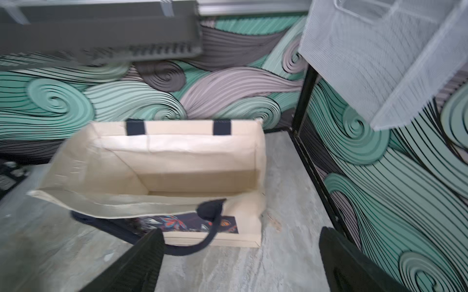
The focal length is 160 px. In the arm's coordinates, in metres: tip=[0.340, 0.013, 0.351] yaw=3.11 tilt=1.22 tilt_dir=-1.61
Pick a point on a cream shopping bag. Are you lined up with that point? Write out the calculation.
Cream shopping bag: pixel (132, 168)
Where the gripper would land if it went straight down: (236, 291)
Error right in the image ≈ -0.249 m
Error up in the image ≈ 0.196 m
Image right, in the arm's axes = (cos(yaw), sin(yaw)) = (cos(3.11), sin(3.11)) = (-1.000, 0.032)
Image up, in the arm's axes = (-sin(yaw), cos(yaw)) = (-0.032, -1.000)
Move = error right * image right + error up * image up = -0.249 * (-1.000, 0.032) + 0.196 * (-0.032, -1.000) = (0.243, -0.204) m
New position = tip + move = (0.340, 0.013) + (0.243, -0.204) = (0.583, -0.191) m
Length of the move = sqrt(0.243^2 + (-0.204)^2) = 0.317 m
Lined up (within 0.02 m)? 0.317 >= 0.02, so no
